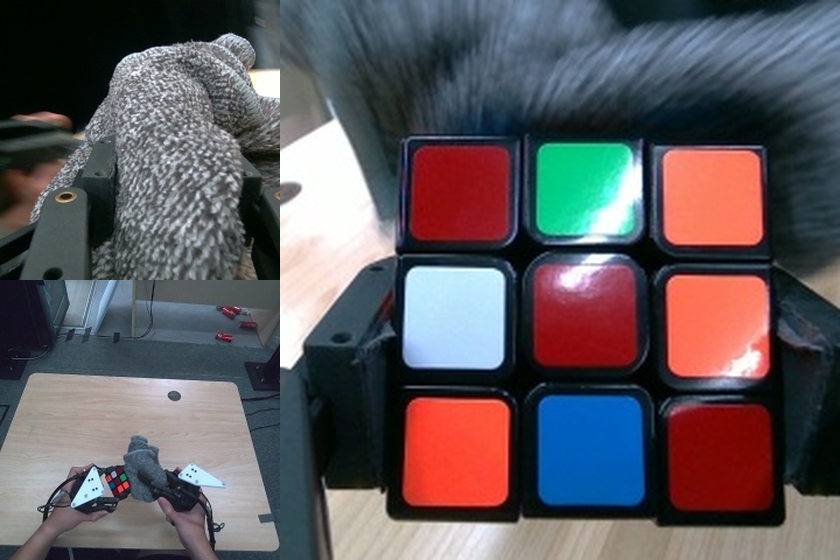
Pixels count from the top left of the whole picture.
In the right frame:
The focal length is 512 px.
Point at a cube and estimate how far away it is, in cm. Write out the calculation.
Pixel: (586, 327)
Endpoints: (523, 315), (648, 315)
Size in the image = 648 − 523 = 125 px
Real size ≈ 2.0 cm
Distance from the camera = focal length × real size / size in the image = 512 × 2.0 / 125 = 8.2 cm
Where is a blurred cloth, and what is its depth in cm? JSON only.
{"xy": [677, 81], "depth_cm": 9.3}
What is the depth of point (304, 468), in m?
0.06
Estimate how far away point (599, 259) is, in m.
0.08
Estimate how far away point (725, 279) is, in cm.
8.1
